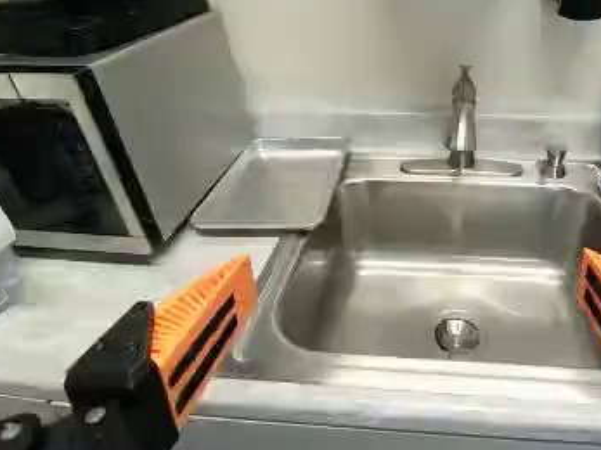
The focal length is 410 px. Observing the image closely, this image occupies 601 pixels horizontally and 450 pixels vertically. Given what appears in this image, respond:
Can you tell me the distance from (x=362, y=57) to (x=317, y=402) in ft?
2.153

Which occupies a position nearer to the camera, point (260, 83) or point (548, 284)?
point (548, 284)

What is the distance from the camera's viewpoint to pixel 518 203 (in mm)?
775

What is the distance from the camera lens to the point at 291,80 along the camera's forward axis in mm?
932

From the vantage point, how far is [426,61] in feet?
2.652

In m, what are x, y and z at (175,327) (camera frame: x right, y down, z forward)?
(-0.037, 0.031, 0.150)

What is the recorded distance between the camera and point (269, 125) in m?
0.996

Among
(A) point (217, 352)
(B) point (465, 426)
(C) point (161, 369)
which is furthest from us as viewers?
(B) point (465, 426)

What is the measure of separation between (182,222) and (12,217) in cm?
23.6

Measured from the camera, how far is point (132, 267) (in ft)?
2.526

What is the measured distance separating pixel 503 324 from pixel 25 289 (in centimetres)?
80.1

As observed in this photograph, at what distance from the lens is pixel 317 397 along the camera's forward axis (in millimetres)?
530

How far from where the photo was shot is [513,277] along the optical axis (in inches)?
32.55

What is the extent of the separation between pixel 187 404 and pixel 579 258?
0.840m

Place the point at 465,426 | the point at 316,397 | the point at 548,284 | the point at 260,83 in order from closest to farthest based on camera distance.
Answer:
the point at 465,426 < the point at 316,397 < the point at 548,284 < the point at 260,83

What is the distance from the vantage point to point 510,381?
476 millimetres

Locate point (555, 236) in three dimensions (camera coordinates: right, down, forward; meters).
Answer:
(0.525, 0.032, 0.776)

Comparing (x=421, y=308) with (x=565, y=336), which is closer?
(x=565, y=336)

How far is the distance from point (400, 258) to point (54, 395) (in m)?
0.599

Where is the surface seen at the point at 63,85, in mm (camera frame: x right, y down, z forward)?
(-283, -175, 576)

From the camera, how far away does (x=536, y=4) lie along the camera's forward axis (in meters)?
0.667

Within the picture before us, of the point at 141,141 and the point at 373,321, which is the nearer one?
the point at 141,141
